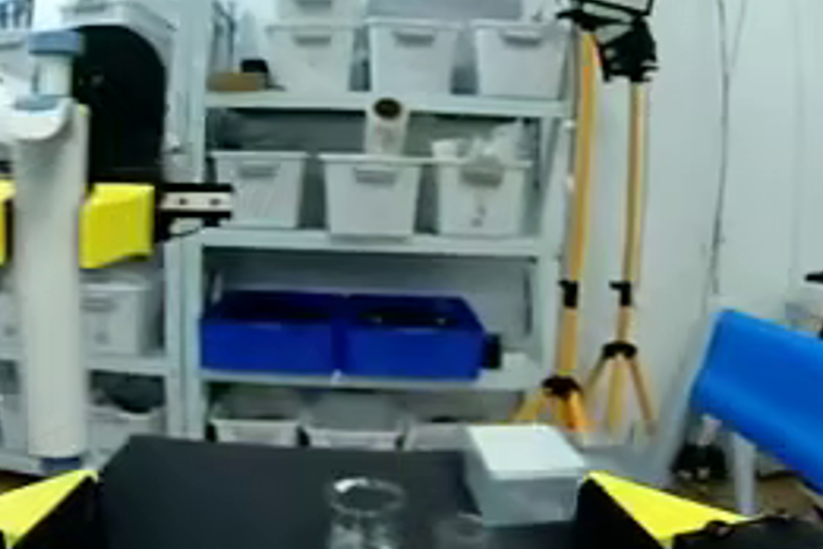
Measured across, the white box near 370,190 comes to 0.26 m.
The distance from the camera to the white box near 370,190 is 1.87 m.
